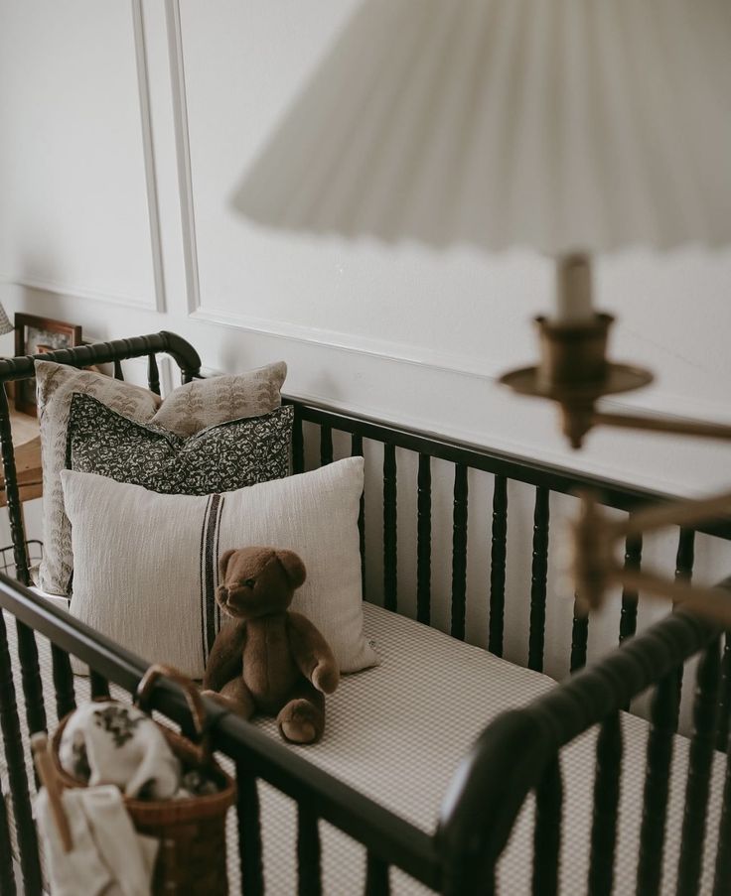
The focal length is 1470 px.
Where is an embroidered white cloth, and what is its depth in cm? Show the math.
Pixel: (119, 751)
Edges: (67, 724), (179, 781)
Apparent span = sqrt((179 - 67)**2 + (781 - 724)**2) = 126 px
Physical span ~ 14.6 cm
Distance from the camera = focal length * physical span / apparent span = 1470 * 14.6 / 126 = 170.3 cm
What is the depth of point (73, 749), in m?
1.75
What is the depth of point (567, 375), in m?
1.18
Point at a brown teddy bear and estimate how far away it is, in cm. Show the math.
Pixel: (270, 645)
Edges: (244, 548), (294, 742)
Apparent span = sqrt((294 - 244)**2 + (742 - 548)**2) = 200 px
Physical span ~ 30.9 cm
Distance from the camera = focal length * physical span / apparent span = 1470 * 30.9 / 200 = 227.1 cm
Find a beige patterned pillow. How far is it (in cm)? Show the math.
Pixel: (137, 409)
Edges: (44, 484), (280, 361)
Apparent span = sqrt((280 - 44)**2 + (484 - 361)**2) = 266 px
Physical span ~ 49.5 cm
Distance from the camera = focal length * physical span / apparent span = 1470 * 49.5 / 266 = 273.6 cm
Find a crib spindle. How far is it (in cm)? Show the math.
Pixel: (683, 576)
Edges: (675, 729), (685, 529)
Apparent span = sqrt((685 - 675)**2 + (729 - 529)**2) = 200 px
Physical span ~ 30.3 cm
Distance from the camera = focal length * physical span / apparent span = 1470 * 30.3 / 200 = 222.7 cm
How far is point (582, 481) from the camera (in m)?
2.34
